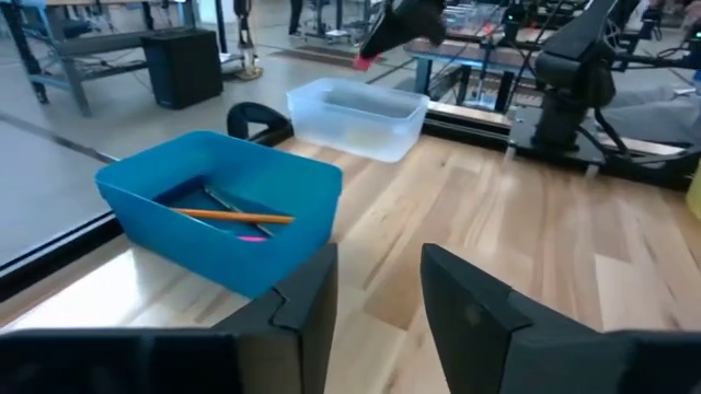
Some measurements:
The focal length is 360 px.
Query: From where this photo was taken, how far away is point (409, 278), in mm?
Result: 306 millimetres
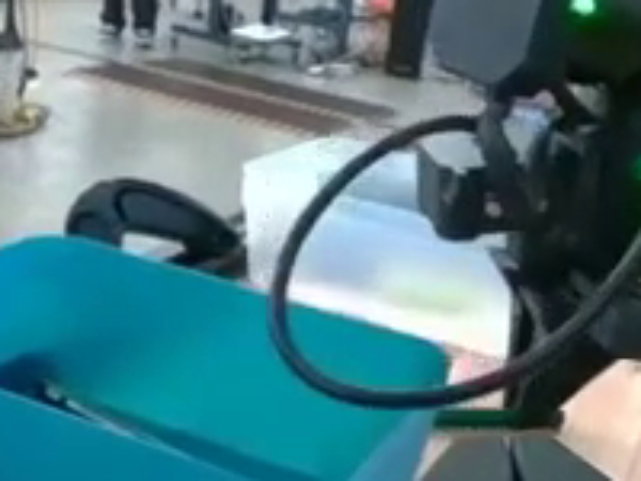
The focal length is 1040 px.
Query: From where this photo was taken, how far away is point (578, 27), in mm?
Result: 343 millimetres
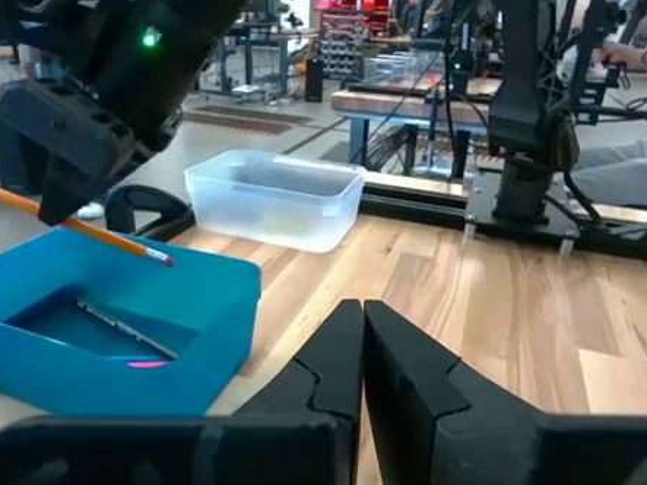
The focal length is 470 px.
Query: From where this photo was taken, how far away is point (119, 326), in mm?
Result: 367 millimetres
